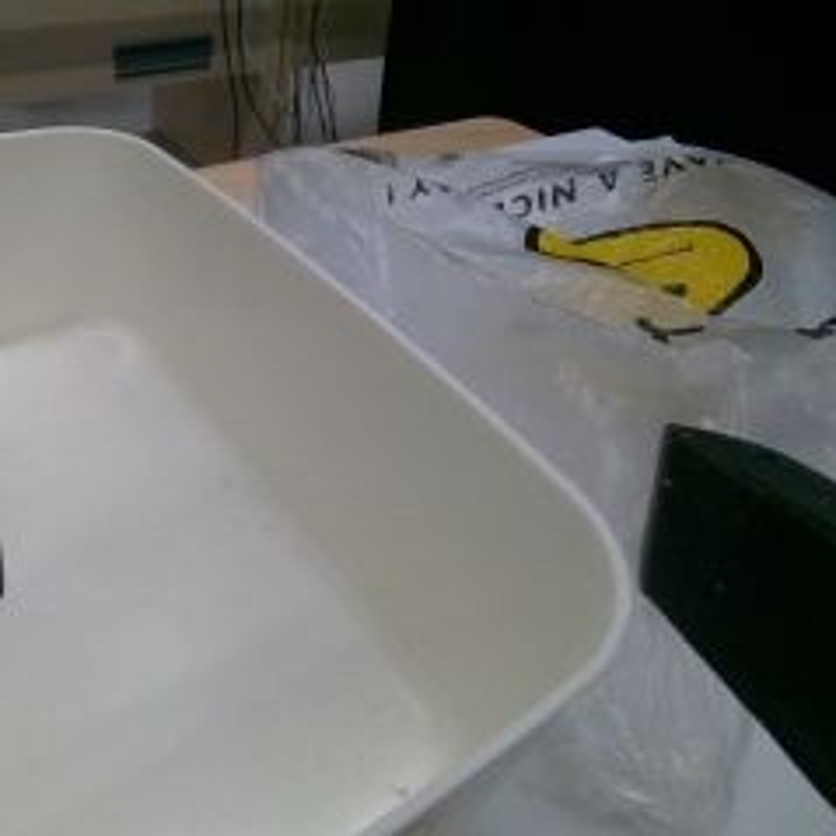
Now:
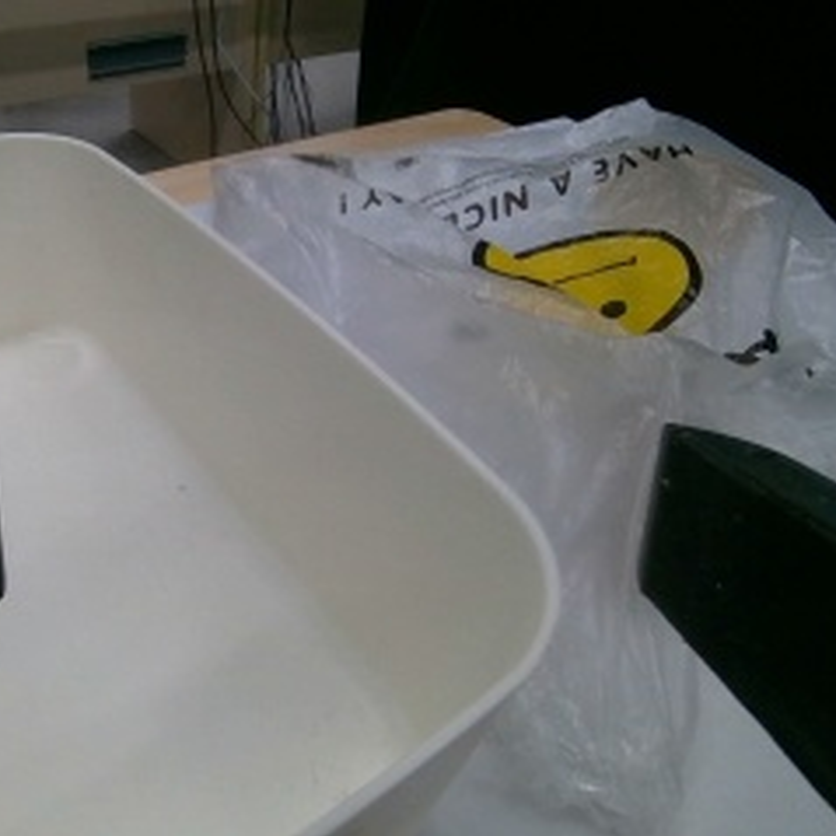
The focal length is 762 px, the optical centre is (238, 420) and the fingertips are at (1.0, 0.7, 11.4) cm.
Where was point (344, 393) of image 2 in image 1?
[399, 388]
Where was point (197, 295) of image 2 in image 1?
[248, 289]
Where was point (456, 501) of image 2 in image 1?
[517, 500]
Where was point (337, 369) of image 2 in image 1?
[393, 364]
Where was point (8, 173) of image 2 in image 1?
[61, 165]
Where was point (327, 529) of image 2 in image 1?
[375, 526]
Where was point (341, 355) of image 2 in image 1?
[393, 346]
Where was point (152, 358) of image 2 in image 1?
[195, 352]
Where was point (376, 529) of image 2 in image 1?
[428, 526]
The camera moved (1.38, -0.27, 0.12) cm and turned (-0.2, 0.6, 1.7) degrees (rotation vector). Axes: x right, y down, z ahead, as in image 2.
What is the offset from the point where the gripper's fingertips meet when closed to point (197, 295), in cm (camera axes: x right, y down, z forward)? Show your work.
In image 1: (248, 289)
Lens distortion: small
Without the rotation = (248, 289) rotated by (0.2, -0.6, -1.7) degrees = (236, 286)
Disparity in x = 236 - 197 = 39 px
Pixels from centre = 236 - 238 = -2 px
Depth = (focal length · move right - pixels from centre · move ahead) / disparity = (762 · 1.38 - (-2) · 0.12) / 39 = (1051.56 - (-0.24)) / 39 = 1051.8 / 39 = 27.0 cm
Right of the camera = (x - centre x) · depth / focal length = (197 - 238) · 27.0 / 762 = -1.5 cm
Down from the camera = (y - centre y) · depth / focal length = (295 - 420) · 27.0 / 762 = -4.4 cm
From the fingertips = (right, down, depth) - fingertips = (-1.5, -4.4, 27.0) - (1.0, 0.7, 11.4) = (-2.5, -5.1, 15.6) cm
Between the fingers? no
